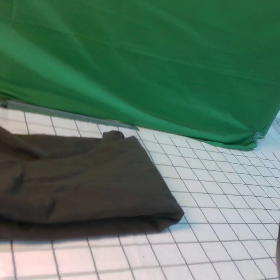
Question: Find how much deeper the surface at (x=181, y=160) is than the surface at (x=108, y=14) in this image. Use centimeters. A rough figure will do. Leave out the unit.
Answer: 10

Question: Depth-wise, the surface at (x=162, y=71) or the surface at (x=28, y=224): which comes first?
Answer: surface at (x=28, y=224)

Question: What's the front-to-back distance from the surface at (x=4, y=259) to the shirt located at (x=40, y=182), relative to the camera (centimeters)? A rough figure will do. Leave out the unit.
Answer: 6

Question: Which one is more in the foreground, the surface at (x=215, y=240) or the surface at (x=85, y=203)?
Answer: surface at (x=85, y=203)

